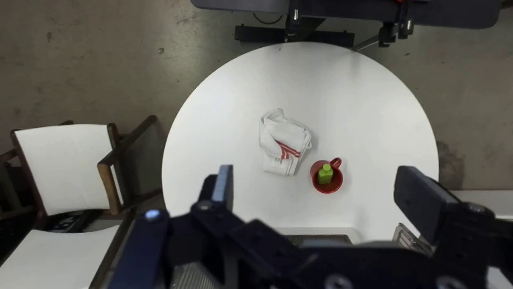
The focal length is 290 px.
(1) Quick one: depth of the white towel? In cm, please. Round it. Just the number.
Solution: 90
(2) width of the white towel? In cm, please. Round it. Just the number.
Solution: 16
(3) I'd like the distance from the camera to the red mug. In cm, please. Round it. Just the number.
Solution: 90
